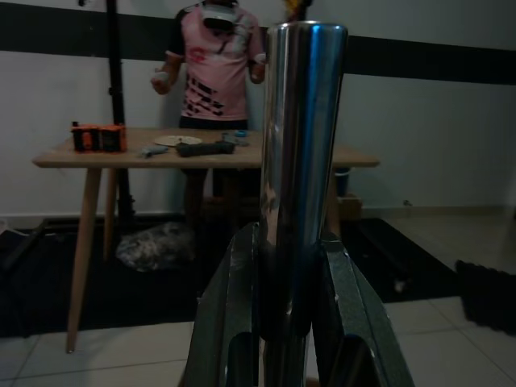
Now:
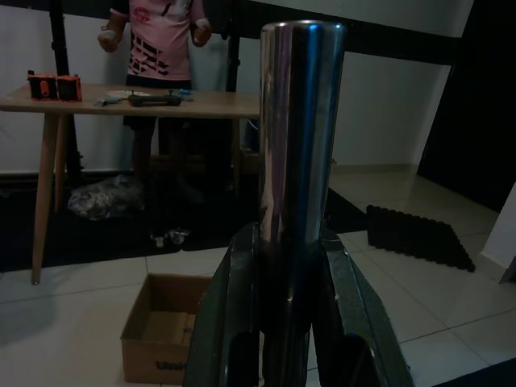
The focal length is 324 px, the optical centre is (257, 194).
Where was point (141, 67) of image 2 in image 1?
[195, 108]
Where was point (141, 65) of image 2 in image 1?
[195, 106]
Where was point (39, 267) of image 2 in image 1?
[75, 331]
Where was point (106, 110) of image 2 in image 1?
[150, 163]
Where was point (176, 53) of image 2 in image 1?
[232, 92]
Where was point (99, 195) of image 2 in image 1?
[147, 244]
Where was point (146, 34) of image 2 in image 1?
[201, 74]
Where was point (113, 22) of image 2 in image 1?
[169, 64]
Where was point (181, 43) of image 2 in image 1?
[238, 80]
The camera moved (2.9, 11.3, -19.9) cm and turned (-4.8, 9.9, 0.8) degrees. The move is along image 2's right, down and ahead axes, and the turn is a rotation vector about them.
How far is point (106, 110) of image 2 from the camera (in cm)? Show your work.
Same point in image 1: (150, 163)
Lens distortion: small
With the camera's turn undone = (150, 163) rotated by (4.8, -9.9, -0.8) degrees = (81, 134)
Parallax in x = 81 − 106 = -25 px
Pixels from centre = 81 − 257 = -176 px
Depth = (focal length × move right − pixels from centre × move ahead) / parallax = (324 × 2.9 − (-176) × (-19.9)) / (-25) = (939.6 − 3502.4) / (-25) = -2562.8 / (-25) = 102.5 cm
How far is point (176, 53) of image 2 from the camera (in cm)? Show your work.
Same point in image 1: (232, 92)
Lens distortion: small
With the camera's turn undone = (232, 92) rotated by (4.8, -9.9, -0.8) degrees = (171, 58)
Parallax in x = 171 − 176 = -5 px, too small to triangulate
Depth by eye ≈ 151.7 cm
